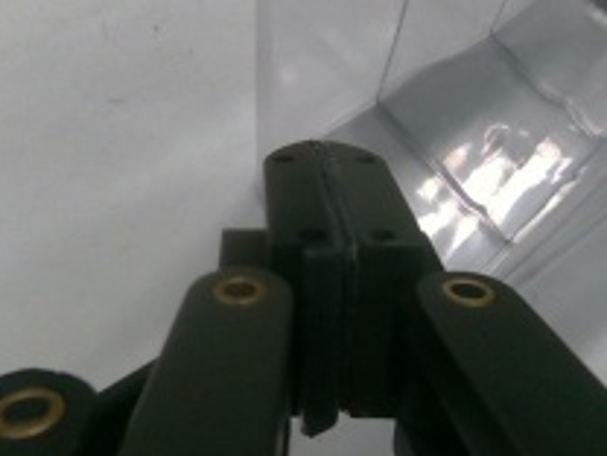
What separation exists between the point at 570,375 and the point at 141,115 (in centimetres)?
12.5

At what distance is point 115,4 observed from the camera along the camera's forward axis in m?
0.177

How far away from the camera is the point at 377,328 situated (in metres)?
0.091

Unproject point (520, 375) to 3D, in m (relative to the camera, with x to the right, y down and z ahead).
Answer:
(0.023, 0.016, 0.067)

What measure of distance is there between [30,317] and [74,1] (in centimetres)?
9.2

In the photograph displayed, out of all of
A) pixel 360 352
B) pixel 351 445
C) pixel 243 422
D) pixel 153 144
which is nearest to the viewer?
pixel 243 422

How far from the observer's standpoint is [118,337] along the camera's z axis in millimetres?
136

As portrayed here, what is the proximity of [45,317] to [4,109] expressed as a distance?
58 millimetres

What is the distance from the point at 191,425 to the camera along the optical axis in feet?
0.194

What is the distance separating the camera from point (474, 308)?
7.9cm

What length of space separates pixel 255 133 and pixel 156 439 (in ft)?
0.375

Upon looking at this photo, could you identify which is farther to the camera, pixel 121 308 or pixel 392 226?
pixel 121 308

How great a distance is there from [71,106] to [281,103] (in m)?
0.055

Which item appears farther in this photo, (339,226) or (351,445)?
(351,445)

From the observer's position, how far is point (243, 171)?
0.157m

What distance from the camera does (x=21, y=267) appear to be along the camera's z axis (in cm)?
14.1

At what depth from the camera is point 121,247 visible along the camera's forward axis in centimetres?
14.6

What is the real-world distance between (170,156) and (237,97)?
0.025 m

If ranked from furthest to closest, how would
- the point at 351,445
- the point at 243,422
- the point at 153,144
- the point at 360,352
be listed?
1. the point at 153,144
2. the point at 351,445
3. the point at 360,352
4. the point at 243,422

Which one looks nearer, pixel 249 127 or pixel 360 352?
pixel 360 352

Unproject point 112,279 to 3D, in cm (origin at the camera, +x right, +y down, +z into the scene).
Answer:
(-4.4, 1.2, 14.2)

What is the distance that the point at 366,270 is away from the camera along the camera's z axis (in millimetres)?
89

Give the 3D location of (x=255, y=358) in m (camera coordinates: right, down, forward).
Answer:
(-0.005, 0.014, 0.069)
